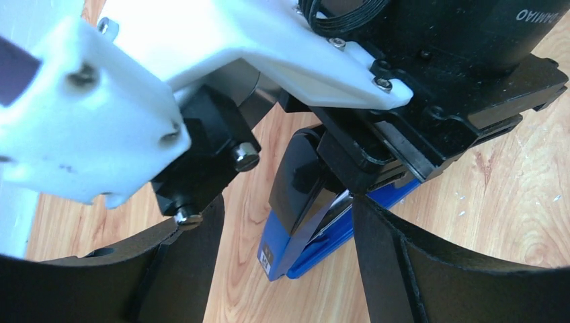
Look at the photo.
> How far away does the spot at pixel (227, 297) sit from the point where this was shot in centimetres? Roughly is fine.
27 cm
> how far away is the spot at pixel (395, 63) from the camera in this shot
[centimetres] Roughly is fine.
8 cm
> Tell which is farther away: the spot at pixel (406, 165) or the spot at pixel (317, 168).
The spot at pixel (317, 168)
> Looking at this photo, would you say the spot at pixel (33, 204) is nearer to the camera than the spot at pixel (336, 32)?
Nope
